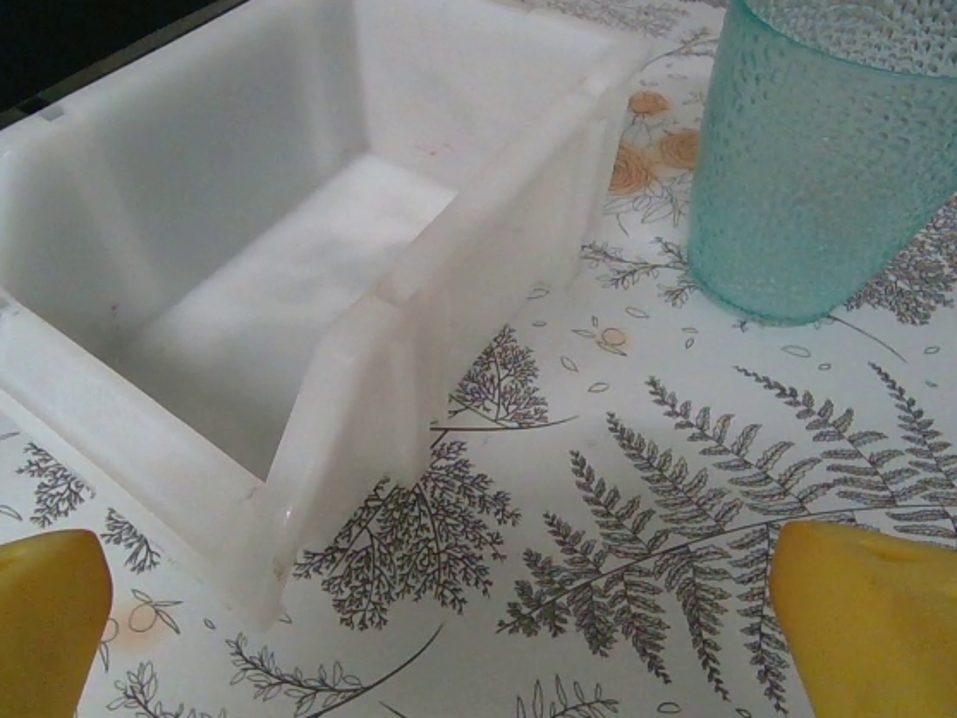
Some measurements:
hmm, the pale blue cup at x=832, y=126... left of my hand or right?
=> Should be right.
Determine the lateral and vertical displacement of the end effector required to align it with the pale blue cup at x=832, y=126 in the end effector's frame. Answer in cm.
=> It's 9.6 centimeters right and 4.3 centimeters up.
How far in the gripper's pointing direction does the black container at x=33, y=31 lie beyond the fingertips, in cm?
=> Approximately 22.3 centimeters.
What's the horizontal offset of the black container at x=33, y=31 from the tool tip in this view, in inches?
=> Close to 6.4 inches left.
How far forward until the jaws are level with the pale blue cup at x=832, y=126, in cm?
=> 9.4 centimeters or so.
